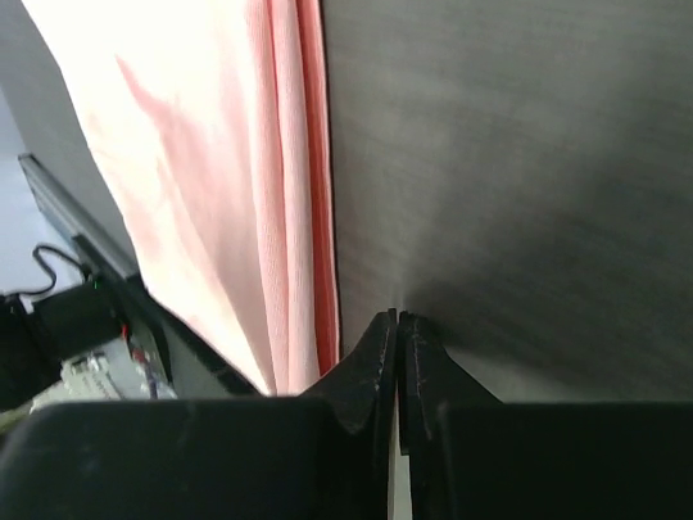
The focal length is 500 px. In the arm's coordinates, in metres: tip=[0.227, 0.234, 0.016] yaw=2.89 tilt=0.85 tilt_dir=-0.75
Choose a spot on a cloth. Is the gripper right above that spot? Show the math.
Cloth: pixel (189, 57)
Spot straight below the gripper: (416, 318)
Gap right in the picture ≈ -0.110 m
Gap up in the picture ≈ 0.066 m
Picture right, in the arm's axes = (cos(yaw), sin(yaw)) = (cos(2.89), sin(2.89)) = (-0.969, 0.249)
Picture up, in the arm's axes = (-sin(yaw), cos(yaw)) = (-0.249, -0.969)
Move = gap right · picture right + gap up · picture up = -0.110 · (-0.969, 0.249) + 0.066 · (-0.249, -0.969) = (0.090, -0.091) m
New position = tip + move = (0.227, 0.234) + (0.090, -0.091) = (0.317, 0.143) m
Length of the move = √(0.090² + (-0.091)²) = 0.128 m
Lined up (within 0.02 m)? 0.128 ≥ 0.02, so no
